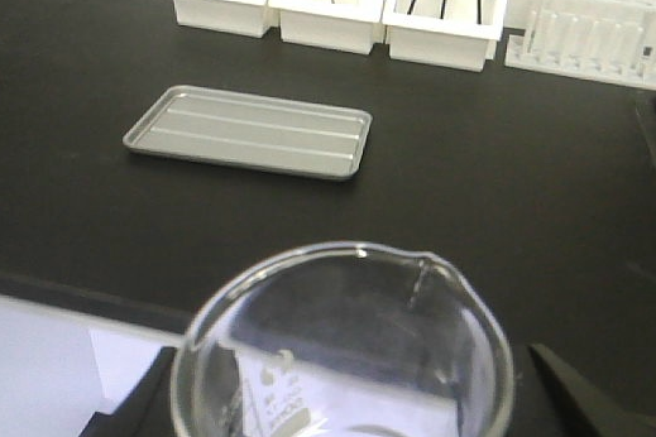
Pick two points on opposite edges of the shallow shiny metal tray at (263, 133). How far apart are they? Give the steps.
Physical size ≈ 23.5 cm
Edge pixels: (142, 116), (363, 147)
Apparent size = √((363 − 142)² + (147 − 116)²) = 223 px
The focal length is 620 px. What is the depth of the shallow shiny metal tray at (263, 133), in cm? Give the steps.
Depth = focal length × physical size / apparent size = 620 × 23.5 / 223 = 65.3 cm
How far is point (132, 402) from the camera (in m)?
0.096
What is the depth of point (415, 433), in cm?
11.6
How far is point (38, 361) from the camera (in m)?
0.978
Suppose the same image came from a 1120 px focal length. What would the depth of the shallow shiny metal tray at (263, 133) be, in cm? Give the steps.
Depth = focal length × physical size / apparent size = 1120 × 23.5 / 223 = 118.0 cm
